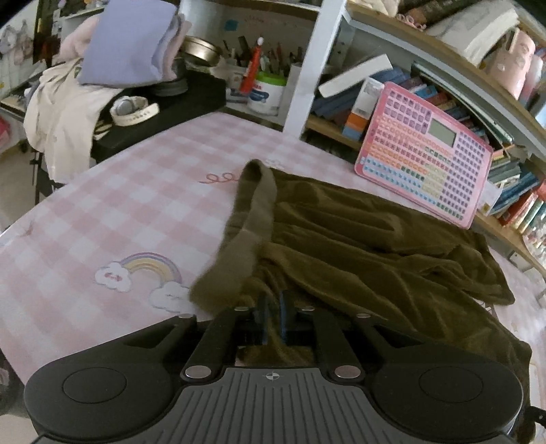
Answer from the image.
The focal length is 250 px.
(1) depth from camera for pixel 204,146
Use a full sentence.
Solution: From the viewpoint of this photo, pixel 204,146 is 0.396 metres away.
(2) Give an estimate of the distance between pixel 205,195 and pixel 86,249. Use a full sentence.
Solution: Measured point to point, pixel 205,195 and pixel 86,249 are 0.156 metres apart.
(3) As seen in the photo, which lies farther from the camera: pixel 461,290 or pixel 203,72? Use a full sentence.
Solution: Of the pair pixel 461,290 and pixel 203,72, the one farther out is pixel 203,72.
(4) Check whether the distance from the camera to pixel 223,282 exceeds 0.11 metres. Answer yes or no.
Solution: Yes.
